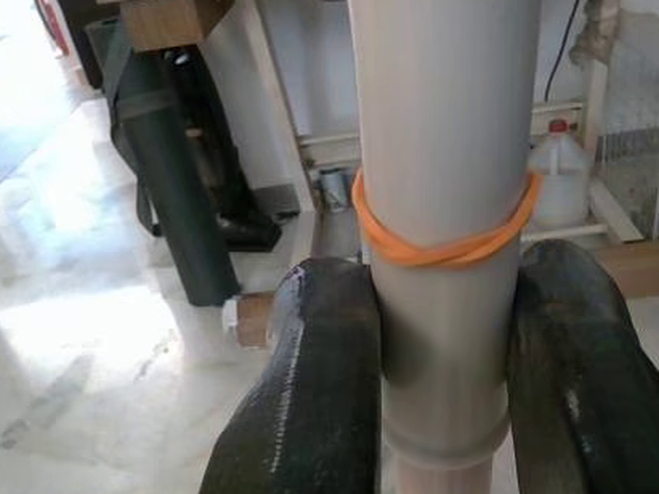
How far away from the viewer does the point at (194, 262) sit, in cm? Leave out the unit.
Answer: 139
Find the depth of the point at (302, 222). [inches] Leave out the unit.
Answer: 61
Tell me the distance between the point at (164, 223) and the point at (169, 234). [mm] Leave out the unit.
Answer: 25
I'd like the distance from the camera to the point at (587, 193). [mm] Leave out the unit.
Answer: 1389
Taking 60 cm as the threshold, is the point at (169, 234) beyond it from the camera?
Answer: yes
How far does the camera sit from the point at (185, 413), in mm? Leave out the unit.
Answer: 1181
